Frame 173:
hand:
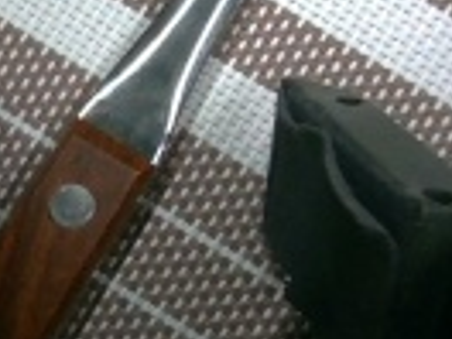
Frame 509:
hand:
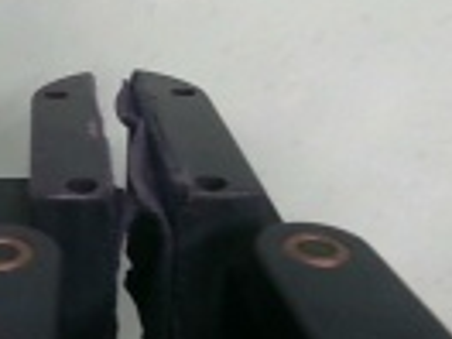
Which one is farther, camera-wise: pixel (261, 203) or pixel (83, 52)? pixel (83, 52)
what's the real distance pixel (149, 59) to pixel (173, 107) 3.0 cm
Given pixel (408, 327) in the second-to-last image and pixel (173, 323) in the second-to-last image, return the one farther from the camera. pixel (173, 323) in the second-to-last image
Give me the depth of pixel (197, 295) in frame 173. 11.0 cm
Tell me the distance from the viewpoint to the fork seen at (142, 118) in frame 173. 10.8 cm
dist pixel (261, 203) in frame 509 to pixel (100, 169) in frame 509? 1.8 cm
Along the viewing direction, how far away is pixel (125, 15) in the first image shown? 11.1 cm
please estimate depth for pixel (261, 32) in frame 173 11.4 cm
